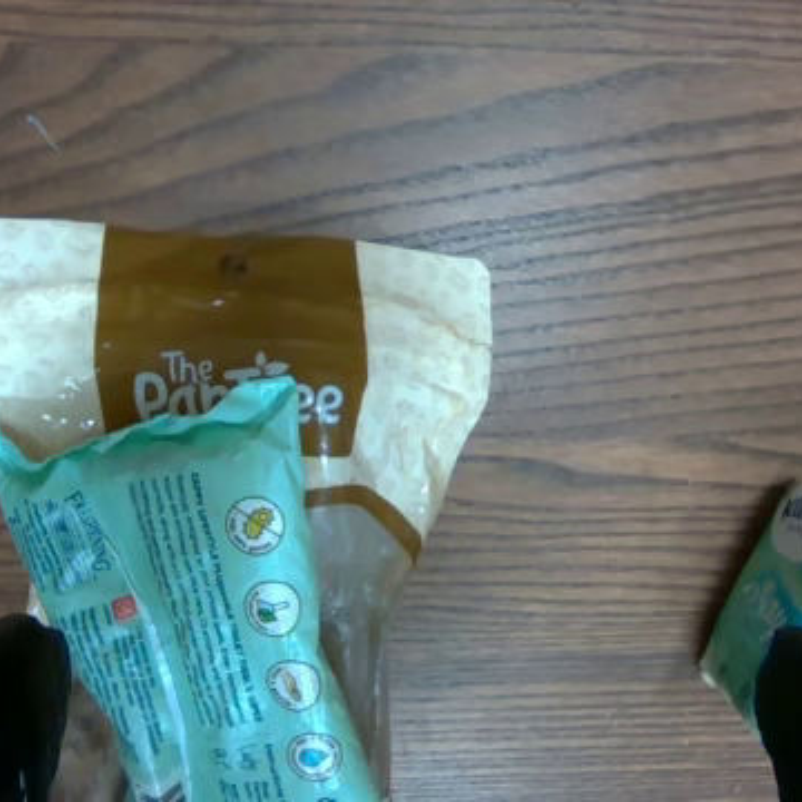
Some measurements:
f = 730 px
[request] teleop check: sideways distance from claw to the green packet @ (x=159, y=526)? I need it in centimetres. Reply in plain English.
[reply] Roughly 5.4 centimetres left.
[request] How far past the fingertips, in the pointing direction, is the green packet @ (x=159, y=526)? I need it in centimetres. Reply in plain English.
[reply] The green packet @ (x=159, y=526): 6.0 centimetres.
